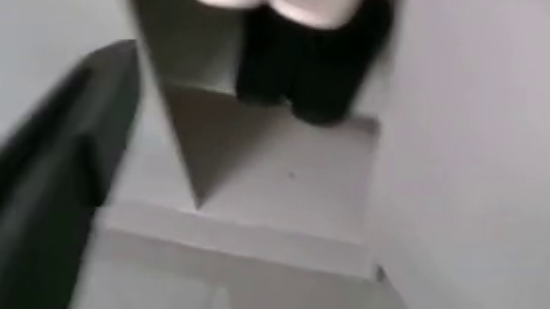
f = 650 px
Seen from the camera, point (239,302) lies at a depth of 112.2 centimeters.
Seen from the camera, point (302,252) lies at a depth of 112.9 centimeters.
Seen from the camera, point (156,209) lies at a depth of 116.8 centimeters.
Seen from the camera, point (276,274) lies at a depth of 113.6 centimeters.
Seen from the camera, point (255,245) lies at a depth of 114.0 centimeters.
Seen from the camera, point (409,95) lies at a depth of 61.0 centimeters.
